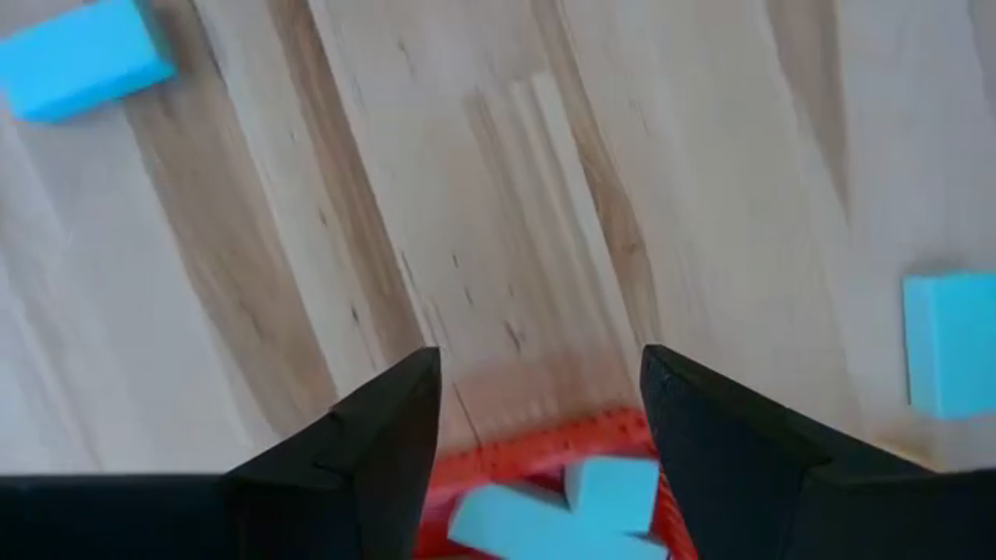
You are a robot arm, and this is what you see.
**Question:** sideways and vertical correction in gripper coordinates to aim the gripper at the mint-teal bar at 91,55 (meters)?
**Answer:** It's 0.170 meters to the left and 0.073 meters up in the gripper's frame.

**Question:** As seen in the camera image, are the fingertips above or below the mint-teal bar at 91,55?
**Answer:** The fingertips appear below the mint-teal bar at 91,55 in the camera image.

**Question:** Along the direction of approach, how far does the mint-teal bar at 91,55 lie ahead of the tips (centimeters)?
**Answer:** Close to 11.5 centimeters.

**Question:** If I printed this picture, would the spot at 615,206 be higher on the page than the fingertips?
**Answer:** Yes.

